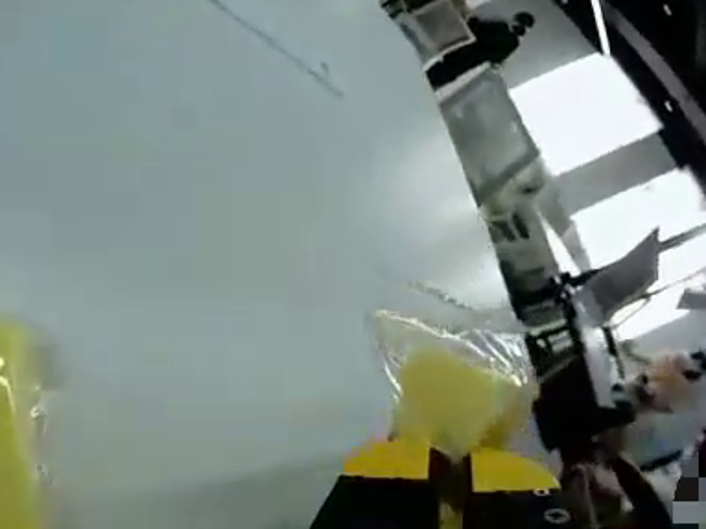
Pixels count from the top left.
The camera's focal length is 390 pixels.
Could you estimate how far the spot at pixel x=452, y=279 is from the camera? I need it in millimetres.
499
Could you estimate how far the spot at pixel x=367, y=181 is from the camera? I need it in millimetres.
412
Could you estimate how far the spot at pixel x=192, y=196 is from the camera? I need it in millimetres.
221
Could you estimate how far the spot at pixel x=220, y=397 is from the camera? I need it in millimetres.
187
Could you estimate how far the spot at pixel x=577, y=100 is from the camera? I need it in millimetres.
3683
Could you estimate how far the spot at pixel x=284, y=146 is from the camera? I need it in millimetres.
313
